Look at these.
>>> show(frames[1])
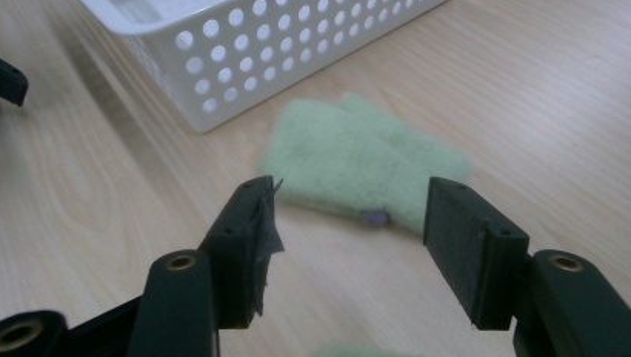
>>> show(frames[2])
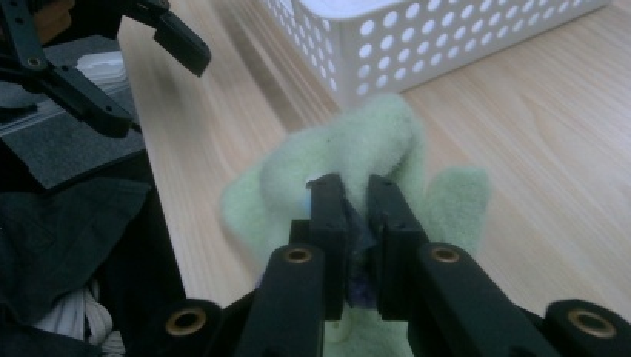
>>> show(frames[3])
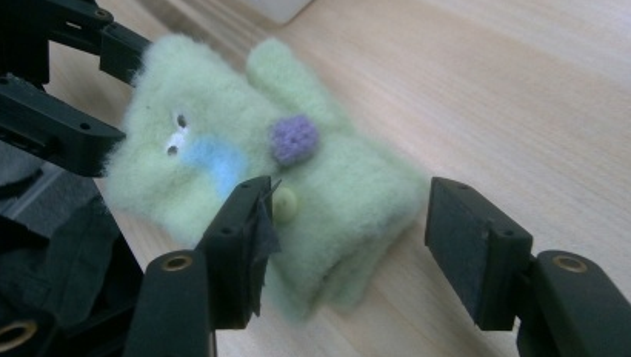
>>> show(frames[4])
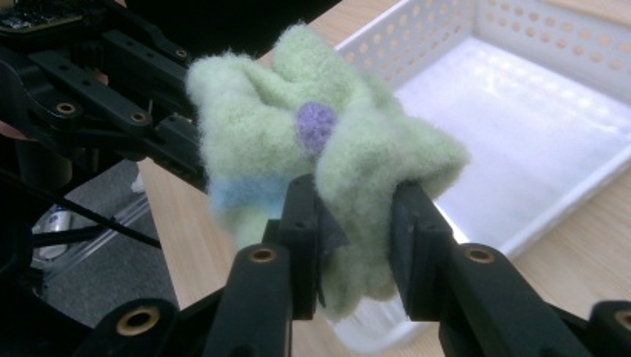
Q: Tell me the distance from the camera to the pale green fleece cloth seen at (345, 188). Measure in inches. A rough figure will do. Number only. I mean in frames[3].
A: 4
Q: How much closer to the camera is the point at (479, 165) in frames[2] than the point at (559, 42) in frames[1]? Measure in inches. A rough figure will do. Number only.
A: 2
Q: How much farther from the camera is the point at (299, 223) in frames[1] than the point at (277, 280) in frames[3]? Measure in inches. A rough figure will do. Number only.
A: 3
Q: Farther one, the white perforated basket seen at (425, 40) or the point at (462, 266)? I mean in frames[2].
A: white perforated basket seen at (425, 40)
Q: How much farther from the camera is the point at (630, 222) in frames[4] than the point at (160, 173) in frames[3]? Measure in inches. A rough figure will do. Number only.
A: 4
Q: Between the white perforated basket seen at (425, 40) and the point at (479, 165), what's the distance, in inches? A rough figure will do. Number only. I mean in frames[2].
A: 3
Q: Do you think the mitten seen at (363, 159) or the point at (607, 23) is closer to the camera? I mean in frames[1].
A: mitten seen at (363, 159)
